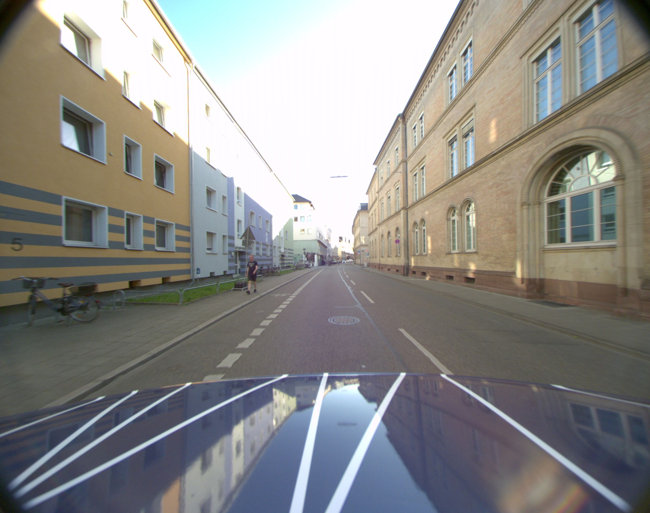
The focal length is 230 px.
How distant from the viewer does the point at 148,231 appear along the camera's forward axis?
930 centimetres

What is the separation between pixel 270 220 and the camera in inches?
1043

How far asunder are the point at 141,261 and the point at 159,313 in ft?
10.9

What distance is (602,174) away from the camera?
634 cm

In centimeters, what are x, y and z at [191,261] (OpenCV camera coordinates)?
(-721, 14, 1217)

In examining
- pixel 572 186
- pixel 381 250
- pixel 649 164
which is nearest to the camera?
pixel 649 164

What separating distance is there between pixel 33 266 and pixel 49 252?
1.57 ft

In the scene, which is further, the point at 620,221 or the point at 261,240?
the point at 261,240

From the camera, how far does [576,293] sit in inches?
275

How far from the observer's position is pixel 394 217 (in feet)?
74.7

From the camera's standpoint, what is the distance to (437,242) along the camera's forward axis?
48.4 ft

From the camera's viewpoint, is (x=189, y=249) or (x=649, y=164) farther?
(x=189, y=249)

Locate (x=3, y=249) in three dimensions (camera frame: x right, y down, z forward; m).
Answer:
(-7.22, -0.20, 5.10)

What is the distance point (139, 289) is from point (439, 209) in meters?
15.9

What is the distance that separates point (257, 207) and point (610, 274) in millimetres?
22298

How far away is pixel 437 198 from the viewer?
14.5 metres

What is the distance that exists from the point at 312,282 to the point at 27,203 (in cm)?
1352

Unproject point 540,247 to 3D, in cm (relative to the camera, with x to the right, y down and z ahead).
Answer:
(742, -42, 792)

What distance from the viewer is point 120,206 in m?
8.06

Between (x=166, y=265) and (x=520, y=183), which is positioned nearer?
(x=520, y=183)

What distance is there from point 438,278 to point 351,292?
7.01m

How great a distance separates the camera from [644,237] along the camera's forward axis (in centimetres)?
513

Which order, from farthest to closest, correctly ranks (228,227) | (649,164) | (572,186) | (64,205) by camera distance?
(228,227) → (572,186) → (64,205) → (649,164)
